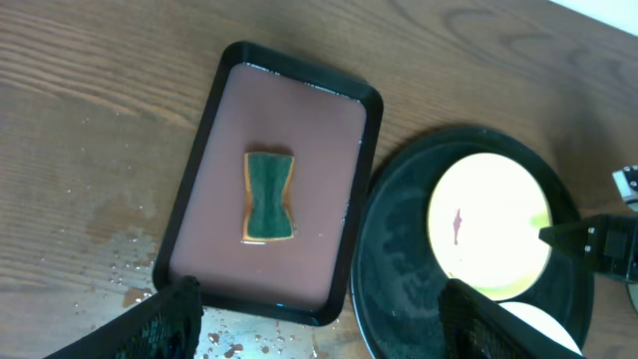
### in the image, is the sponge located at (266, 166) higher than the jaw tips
yes

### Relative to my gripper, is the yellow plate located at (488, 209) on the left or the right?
right

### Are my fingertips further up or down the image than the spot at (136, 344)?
up

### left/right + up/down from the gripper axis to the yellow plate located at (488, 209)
right: 0.229 m, then down: 0.158 m

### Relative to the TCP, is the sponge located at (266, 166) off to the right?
no

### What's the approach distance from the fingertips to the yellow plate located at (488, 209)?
0.308 m

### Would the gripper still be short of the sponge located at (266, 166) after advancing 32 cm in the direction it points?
no

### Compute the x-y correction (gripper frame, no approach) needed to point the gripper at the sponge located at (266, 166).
left: 0.059 m, then down: 0.067 m

